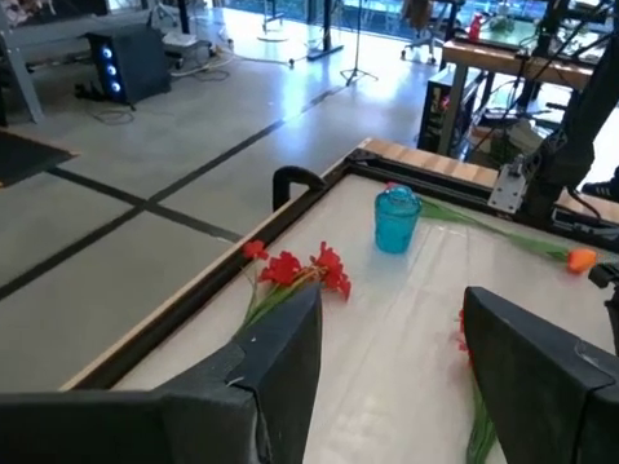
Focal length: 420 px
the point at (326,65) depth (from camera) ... 437 cm
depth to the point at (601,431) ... 5 cm
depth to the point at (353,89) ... 379 cm
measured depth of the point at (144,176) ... 248 cm
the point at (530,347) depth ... 7 cm
